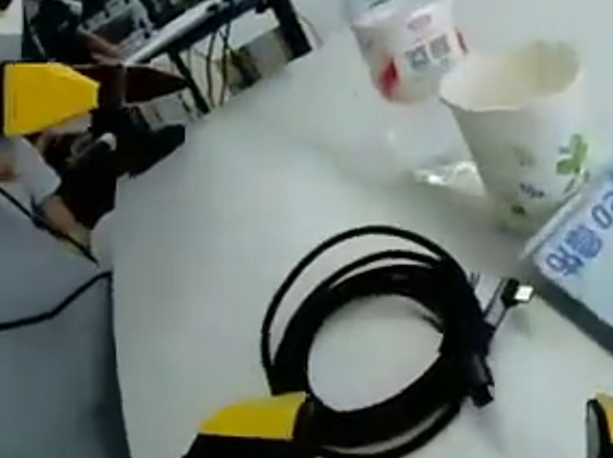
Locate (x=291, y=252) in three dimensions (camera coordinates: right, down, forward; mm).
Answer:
(-10, 15, 295)

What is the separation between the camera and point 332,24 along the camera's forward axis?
1.996 m

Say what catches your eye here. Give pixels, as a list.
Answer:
- cable (377, 336)

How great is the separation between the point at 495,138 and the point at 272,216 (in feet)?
0.660

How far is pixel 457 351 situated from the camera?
167mm

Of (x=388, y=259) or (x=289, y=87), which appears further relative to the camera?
(x=289, y=87)

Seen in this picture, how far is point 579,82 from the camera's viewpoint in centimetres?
15.4

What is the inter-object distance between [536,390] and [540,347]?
2.0 centimetres

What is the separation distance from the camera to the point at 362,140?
0.370m

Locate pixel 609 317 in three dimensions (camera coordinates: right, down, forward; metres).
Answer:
(0.112, 0.036, 0.142)

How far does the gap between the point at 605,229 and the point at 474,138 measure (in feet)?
0.241

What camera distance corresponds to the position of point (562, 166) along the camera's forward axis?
0.172 meters

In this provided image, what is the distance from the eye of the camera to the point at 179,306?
0.314m

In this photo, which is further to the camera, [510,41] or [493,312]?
[510,41]

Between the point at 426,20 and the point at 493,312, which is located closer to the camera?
the point at 493,312

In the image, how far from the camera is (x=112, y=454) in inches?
9.82

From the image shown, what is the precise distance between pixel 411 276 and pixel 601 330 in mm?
93

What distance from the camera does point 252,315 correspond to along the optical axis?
0.879ft
